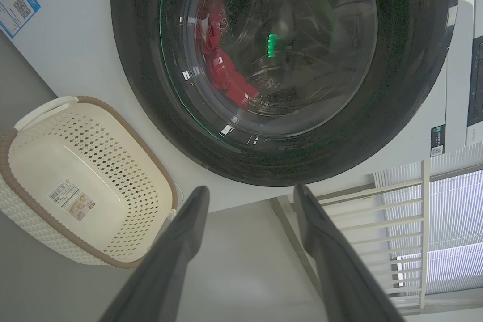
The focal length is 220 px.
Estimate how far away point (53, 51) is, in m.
0.390
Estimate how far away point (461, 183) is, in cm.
147.8
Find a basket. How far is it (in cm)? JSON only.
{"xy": [78, 184], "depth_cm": 47.0}
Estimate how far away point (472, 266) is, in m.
1.985
